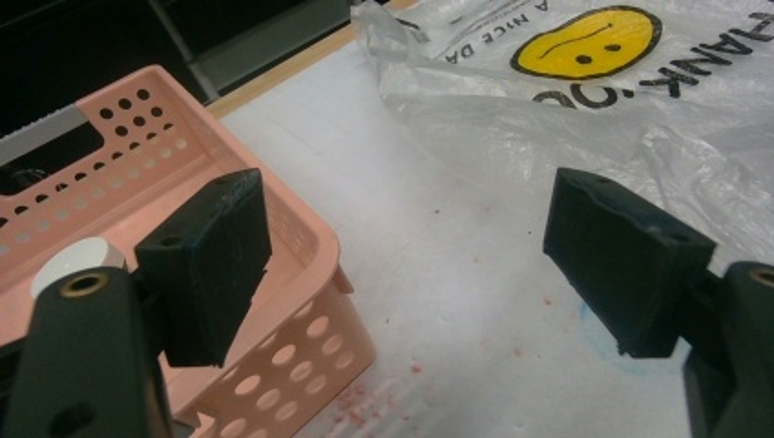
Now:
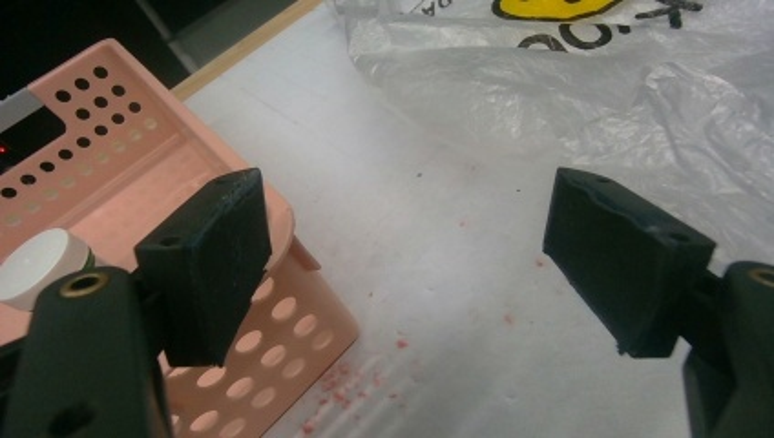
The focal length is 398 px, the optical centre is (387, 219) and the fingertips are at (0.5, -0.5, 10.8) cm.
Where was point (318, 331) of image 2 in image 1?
[342, 350]
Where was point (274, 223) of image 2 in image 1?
[322, 250]
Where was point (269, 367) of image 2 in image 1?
[295, 381]
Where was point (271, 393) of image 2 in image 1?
[293, 407]
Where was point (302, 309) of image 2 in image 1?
[332, 328]
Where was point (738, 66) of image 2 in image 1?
[727, 135]
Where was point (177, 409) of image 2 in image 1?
[215, 414]
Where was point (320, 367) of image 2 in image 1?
[338, 386]
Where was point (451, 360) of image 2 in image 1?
[463, 387]
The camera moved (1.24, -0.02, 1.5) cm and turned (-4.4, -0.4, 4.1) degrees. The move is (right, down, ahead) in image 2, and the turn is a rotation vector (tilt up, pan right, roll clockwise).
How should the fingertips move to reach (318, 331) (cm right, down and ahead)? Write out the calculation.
Same point in image 1: (342, 350)
Lens distortion: small
Without the rotation = (342, 350) rotated by (4.4, 0.4, -4.1) degrees = (354, 320)
Disparity in x = 354 − 318 = 36 px
Pixels from centre = 354 − 387 = -33 px
Depth = (focal length × move right − pixels from centre × move ahead) ÷ disparity = (398 × 1.24 − (-33) × 1.5) ÷ 36 = (493.52 − (-49.5)) ÷ 36 = 543.02 ÷ 36 = 15.1 cm
Right of the camera = (x − centre x) × depth ÷ focal length = (318 − 387) × 15.1 ÷ 398 = -2.6 cm
Down from the camera = (y − centre y) × depth ÷ focal length = (331 − 219) × 15.1 ÷ 398 = 4.2 cm
From the fingertips = (right, down, depth) − fingertips = (-2.6, 4.2, 15.1) − (0.5, -0.5, 10.8) = (-3.1, 4.7, 4.3) cm
Between the fingers? no
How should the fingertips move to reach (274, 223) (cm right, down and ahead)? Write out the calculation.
Same point in image 1: (322, 250)
Lens distortion: small
Without the rotation = (322, 250) rotated by (4.4, 0.4, -4.1) degrees = (326, 224)
Disparity in x = 326 − 274 = 52 px
Pixels from centre = 326 − 387 = -61 px
Depth = (focal length × move right − pixels from centre × move ahead) ÷ disparity = (398 × 1.24 − (-61) × 1.5) ÷ 52 = (493.52 − (-91.5)) ÷ 52 = 585.02 ÷ 52 = 11.3 cm
Right of the camera = (x − centre x) × depth ÷ focal length = (274 − 387) × 11.3 ÷ 398 = -3.2 cm
Down from the camera = (y − centre y) × depth ÷ focal length = (223 − 219) × 11.3 ÷ 398 = 0.1 cm
From the fingertips = (right, down, depth) − fingertips = (-3.2, 0.1, 11.3) − (0.5, -0.5, 10.8) = (-3.7, 0.6, 0.5) cm
Between the fingers? maybe
